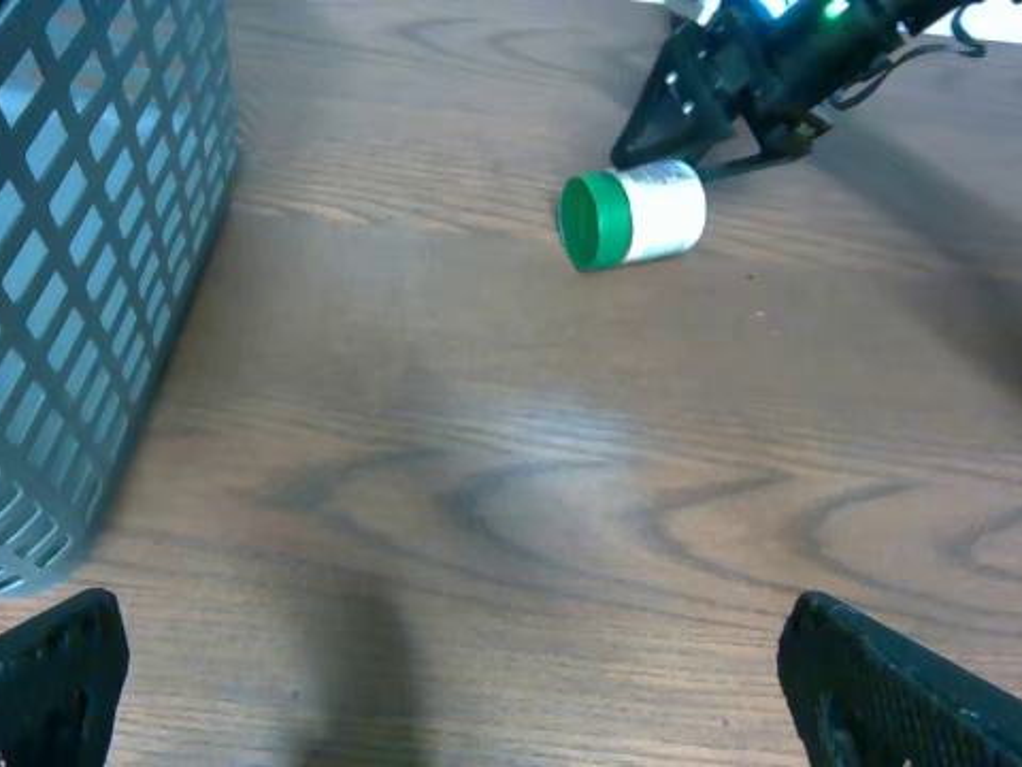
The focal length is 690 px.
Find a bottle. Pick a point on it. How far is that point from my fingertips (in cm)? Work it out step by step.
Where the fingertips would meet: pixel (441, 628), depth ≈ 9.5 cm
Bottle: pixel (635, 211), depth ≈ 45.4 cm
Forward = object depth - fingertip depth = 45.4 - 9.5 = 35.9 cm
Right of the fingertips ≈ 12.4 cm
Down from the fingertips ≈ -14.7 cm
Straight-line distance = √(forward² + right² + down²) = √(35.9² + 12.4² + (-14.7)²) = 40.7 cm
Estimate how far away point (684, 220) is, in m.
0.46
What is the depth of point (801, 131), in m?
0.43
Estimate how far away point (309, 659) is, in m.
0.36
